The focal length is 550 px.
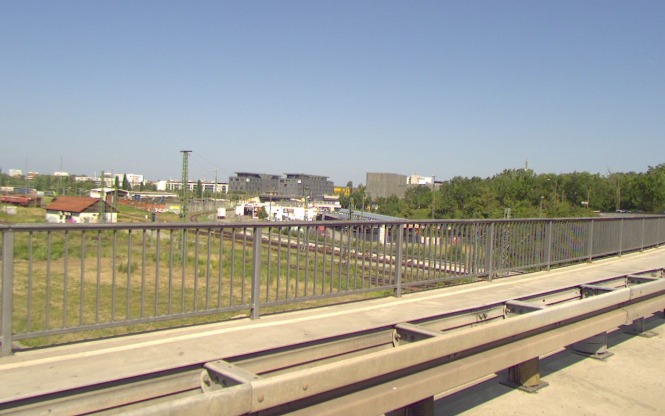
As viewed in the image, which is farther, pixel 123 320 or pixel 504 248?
pixel 123 320

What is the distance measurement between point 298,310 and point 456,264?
122 feet

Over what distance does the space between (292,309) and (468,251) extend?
123ft

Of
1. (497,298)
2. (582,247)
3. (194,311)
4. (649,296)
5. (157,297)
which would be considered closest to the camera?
(649,296)

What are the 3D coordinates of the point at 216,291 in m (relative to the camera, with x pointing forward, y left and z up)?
(51.37, 10.94, -7.53)

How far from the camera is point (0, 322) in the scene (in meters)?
36.7

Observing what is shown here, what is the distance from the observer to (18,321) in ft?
121

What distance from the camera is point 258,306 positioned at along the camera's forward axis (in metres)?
45.9

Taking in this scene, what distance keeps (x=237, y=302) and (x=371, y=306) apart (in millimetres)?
11600

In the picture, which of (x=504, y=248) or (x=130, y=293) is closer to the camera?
(x=504, y=248)

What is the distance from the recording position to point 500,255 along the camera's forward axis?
9.36 meters

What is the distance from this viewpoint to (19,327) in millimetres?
35920

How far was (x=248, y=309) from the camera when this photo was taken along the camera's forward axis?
44423 mm

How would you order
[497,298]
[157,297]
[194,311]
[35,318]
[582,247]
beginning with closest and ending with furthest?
[497,298] < [582,247] < [35,318] < [194,311] < [157,297]

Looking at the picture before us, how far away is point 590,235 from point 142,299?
4071 cm

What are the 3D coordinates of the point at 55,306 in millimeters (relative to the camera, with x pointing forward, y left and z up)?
(41750, 21480, -7296)

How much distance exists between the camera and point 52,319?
37.7m

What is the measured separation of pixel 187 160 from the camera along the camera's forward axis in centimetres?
6987

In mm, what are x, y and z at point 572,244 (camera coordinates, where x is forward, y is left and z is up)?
(11527, -4904, -720)

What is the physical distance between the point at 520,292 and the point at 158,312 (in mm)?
37686

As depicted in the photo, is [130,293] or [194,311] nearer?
[194,311]

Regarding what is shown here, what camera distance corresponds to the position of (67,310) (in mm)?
40391

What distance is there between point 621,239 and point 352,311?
105ft
